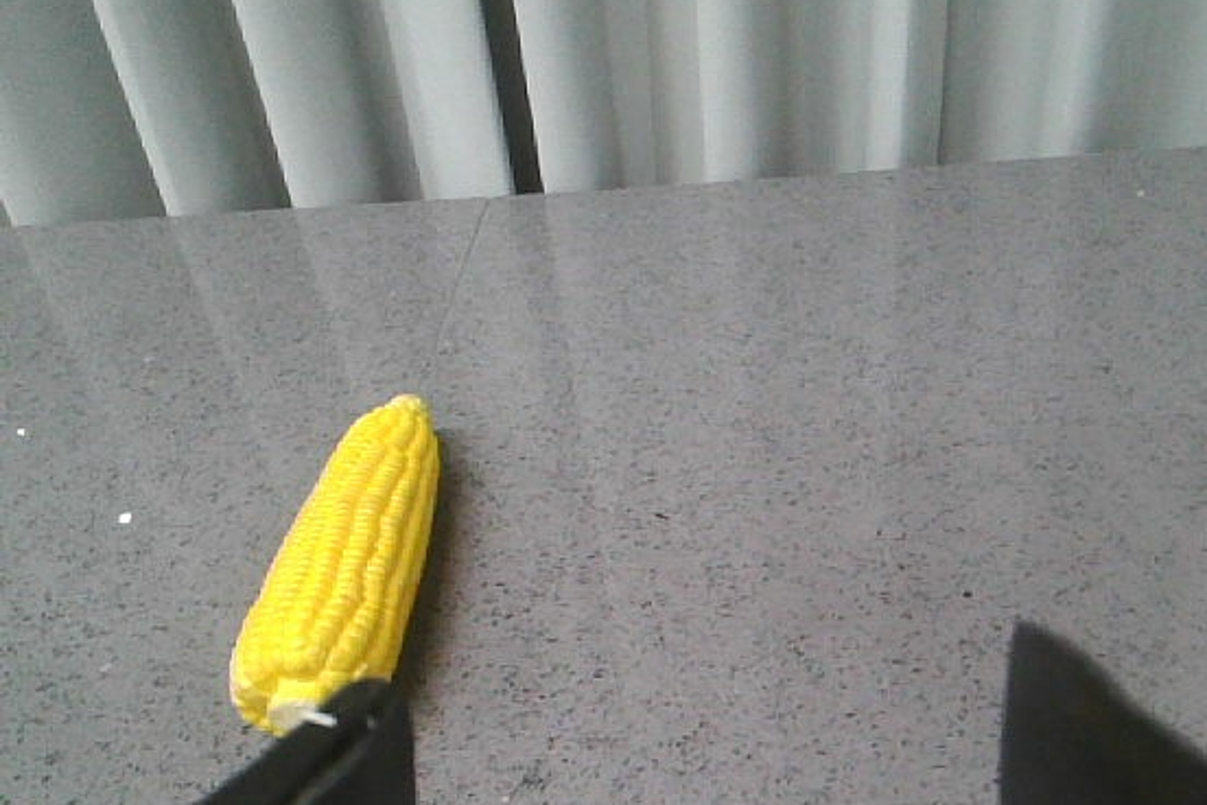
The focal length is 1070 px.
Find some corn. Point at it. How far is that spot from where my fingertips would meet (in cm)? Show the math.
Where the fingertips would meet: at (720, 749), depth ≈ 11.7 cm
Corn: at (322, 626), depth ≈ 33.7 cm
Ahead = object depth − fingertip depth = 33.7 − 11.7 = 22.0 cm
Right of the fingertips ≈ -11.9 cm
Down from the fingertips ≈ 2.2 cm
Total distance = √(ahead² + right² + down²) = √(22.0² + (-11.9)² + 2.2²) = 25.1 cm
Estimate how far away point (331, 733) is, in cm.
9.7
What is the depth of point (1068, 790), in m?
0.099
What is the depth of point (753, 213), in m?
0.689
